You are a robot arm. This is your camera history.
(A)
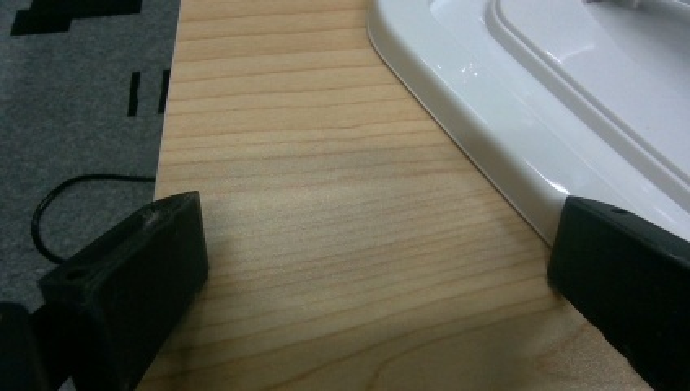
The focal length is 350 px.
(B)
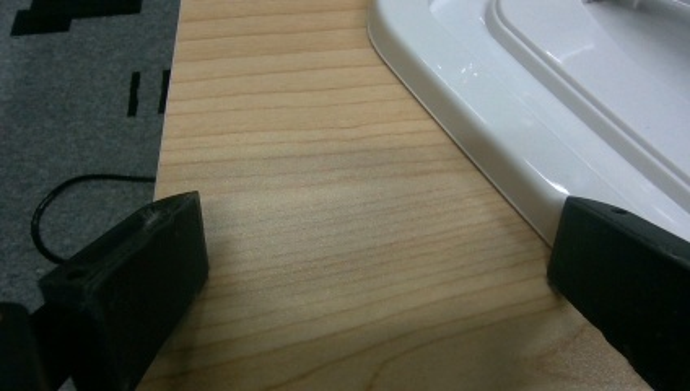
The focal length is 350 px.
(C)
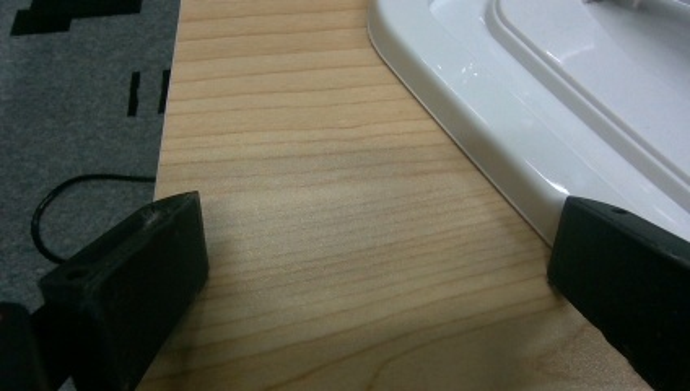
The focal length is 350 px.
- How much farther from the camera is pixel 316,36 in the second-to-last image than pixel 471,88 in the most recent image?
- 1.0 inches
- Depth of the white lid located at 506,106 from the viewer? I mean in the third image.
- 4.2 inches
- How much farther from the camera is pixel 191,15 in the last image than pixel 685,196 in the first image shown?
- 1.5 inches
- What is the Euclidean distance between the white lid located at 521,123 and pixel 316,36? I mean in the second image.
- 3.2 inches
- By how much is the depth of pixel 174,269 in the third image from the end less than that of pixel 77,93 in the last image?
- 30.2 inches
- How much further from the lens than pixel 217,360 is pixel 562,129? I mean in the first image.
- 1.0 inches
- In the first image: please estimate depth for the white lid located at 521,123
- 4.1 inches
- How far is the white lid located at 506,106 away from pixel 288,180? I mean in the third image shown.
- 2.8 inches
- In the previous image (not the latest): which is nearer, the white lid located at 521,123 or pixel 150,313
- pixel 150,313
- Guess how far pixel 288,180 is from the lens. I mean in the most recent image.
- 4.4 inches
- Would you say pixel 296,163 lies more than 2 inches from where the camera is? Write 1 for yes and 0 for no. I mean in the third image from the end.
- 1
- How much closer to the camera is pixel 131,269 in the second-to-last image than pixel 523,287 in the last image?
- 1.5 inches
